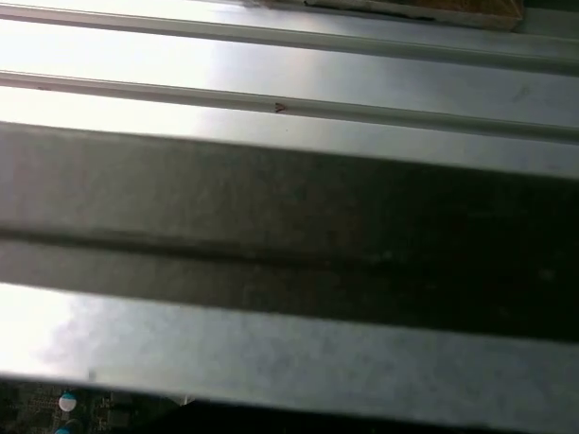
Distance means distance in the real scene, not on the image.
Question: The spot at pixel <95, 8> to the spot at pixel <11, 78>, how far?
Answer: about 6.1 cm

Question: The spot at pixel <405, 98> to the spot at pixel <167, 87>, how far?
Answer: about 13.3 cm

Question: The spot at pixel <213, 110> to the spot at pixel <18, 113>, how far?
Answer: about 10.8 cm

